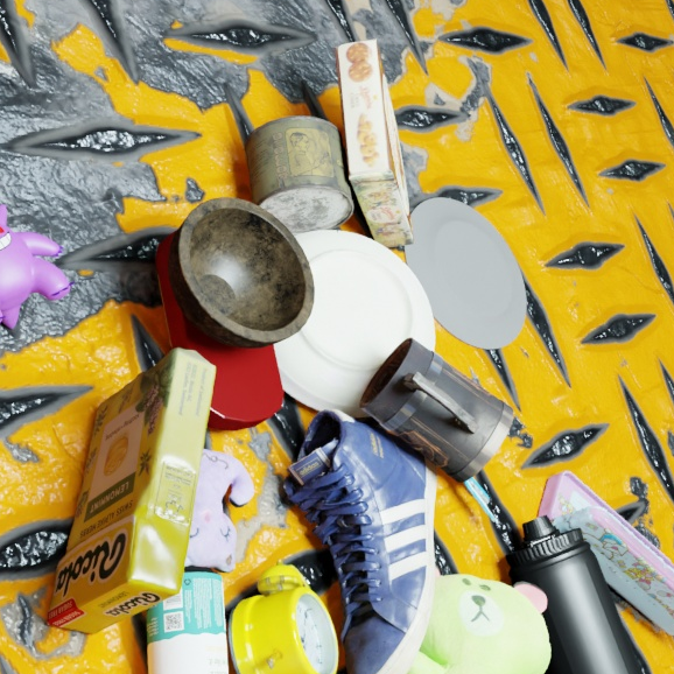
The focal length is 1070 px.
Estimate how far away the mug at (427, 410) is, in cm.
89.3
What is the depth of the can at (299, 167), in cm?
97.0
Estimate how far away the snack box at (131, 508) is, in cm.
73.7
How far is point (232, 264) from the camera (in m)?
0.81
